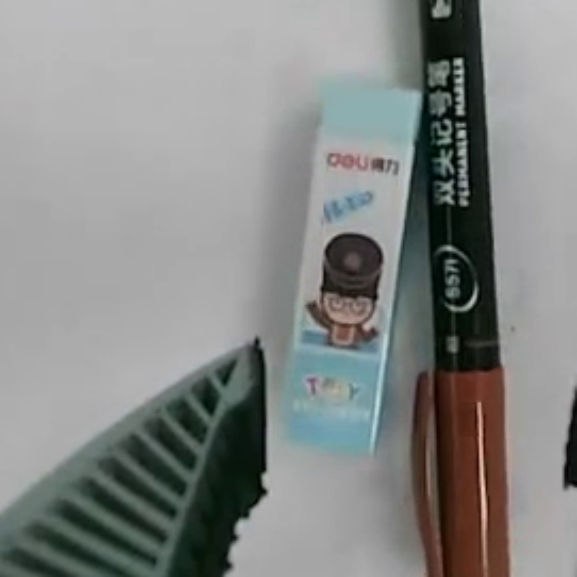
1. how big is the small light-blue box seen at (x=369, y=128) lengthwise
6.1 cm
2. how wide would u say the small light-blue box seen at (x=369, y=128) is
1.6 cm
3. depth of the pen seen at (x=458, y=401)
16.3 cm
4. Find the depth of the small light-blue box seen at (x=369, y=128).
16.0 cm
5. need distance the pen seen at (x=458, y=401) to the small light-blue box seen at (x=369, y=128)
4.9 cm
